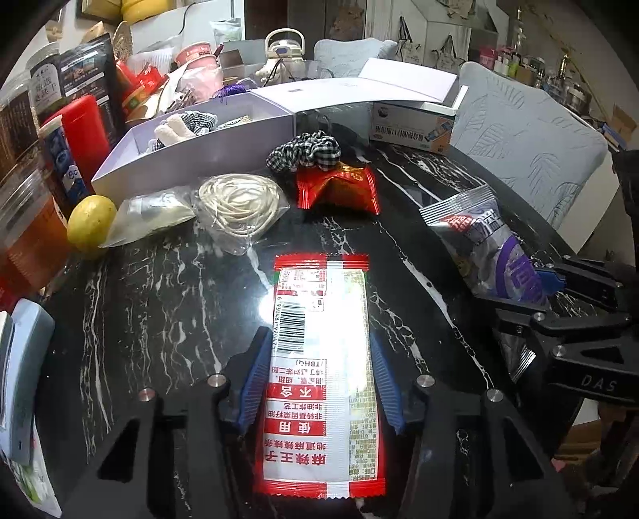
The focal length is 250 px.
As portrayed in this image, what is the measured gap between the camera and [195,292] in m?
0.146

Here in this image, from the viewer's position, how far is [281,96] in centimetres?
26.1

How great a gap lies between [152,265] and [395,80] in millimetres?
444

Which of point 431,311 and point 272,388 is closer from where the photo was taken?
point 272,388

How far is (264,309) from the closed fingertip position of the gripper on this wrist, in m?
0.035

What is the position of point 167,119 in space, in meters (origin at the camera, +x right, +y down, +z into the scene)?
(-0.193, -0.192, 0.226)

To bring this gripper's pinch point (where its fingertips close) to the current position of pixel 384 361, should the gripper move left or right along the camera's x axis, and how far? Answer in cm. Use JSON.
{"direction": "right", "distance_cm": 2.7}

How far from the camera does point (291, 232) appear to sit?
0.595 ft

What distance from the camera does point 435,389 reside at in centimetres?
7.0

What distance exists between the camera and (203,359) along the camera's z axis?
11.8cm

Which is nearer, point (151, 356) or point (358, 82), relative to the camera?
point (151, 356)

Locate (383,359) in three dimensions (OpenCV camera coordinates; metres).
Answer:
(0.027, 0.037, 0.093)

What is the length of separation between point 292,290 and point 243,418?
0.079m

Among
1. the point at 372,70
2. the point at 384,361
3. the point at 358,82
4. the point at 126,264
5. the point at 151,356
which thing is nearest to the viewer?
the point at 384,361

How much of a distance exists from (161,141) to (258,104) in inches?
6.22

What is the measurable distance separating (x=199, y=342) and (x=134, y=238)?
0.379ft

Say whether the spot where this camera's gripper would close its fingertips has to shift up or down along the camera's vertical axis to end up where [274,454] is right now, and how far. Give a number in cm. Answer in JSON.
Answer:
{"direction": "down", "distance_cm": 4.6}

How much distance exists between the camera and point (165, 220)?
165 mm

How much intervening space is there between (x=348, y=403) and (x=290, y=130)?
24.2cm

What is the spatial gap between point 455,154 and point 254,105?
0.337 meters

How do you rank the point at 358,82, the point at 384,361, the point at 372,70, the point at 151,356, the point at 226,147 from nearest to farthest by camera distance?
1. the point at 384,361
2. the point at 151,356
3. the point at 226,147
4. the point at 358,82
5. the point at 372,70

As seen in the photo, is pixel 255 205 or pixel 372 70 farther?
pixel 372 70

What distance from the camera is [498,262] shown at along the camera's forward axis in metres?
0.112

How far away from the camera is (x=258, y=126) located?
0.204 m

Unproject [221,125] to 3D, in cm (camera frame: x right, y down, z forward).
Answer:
(-16.3, -24.4, 34.0)

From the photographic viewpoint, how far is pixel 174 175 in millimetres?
198

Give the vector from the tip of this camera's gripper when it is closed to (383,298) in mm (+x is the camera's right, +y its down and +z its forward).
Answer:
(41, -17, 16)
